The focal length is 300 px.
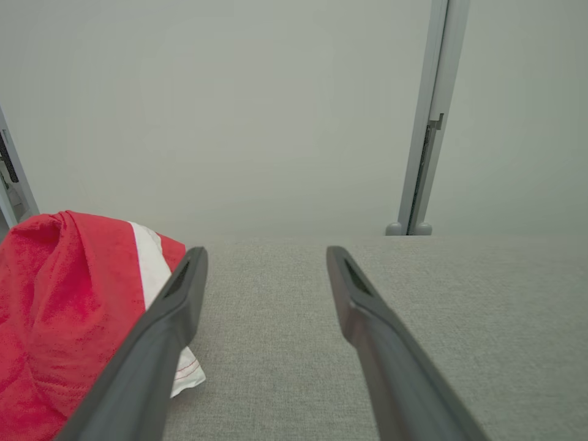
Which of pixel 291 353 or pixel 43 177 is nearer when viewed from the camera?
pixel 291 353

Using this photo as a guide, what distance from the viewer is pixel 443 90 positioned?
67.7cm

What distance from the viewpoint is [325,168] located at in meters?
0.742

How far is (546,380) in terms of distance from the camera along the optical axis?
22.7 centimetres

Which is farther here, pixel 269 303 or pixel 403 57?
pixel 403 57

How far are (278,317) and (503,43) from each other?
2.368 ft

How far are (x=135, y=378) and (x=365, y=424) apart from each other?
0.631 feet

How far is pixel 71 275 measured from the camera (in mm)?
185

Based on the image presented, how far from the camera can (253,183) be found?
0.755 metres

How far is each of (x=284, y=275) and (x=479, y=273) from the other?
23.0cm

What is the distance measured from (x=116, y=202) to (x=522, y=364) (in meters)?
0.863

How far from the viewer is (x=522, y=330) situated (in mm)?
274

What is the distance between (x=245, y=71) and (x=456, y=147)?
1.668 ft

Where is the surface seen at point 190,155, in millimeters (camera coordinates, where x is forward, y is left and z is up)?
(724, 251, 159)

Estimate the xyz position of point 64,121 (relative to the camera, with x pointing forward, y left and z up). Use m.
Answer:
(0.682, 0.552, 0.239)

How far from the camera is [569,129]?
2.303ft

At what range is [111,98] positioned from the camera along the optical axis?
667 mm

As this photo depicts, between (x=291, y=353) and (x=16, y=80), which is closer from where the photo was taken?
(x=291, y=353)

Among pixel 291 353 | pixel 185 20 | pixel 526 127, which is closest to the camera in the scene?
pixel 291 353

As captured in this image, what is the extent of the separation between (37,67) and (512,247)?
0.984 metres

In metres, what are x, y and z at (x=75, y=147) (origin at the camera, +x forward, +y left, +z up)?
(0.708, 0.543, 0.183)

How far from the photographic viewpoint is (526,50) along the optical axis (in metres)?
0.639

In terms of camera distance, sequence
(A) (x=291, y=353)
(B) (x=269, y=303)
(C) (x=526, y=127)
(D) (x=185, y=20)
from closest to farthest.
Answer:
(A) (x=291, y=353)
(B) (x=269, y=303)
(D) (x=185, y=20)
(C) (x=526, y=127)
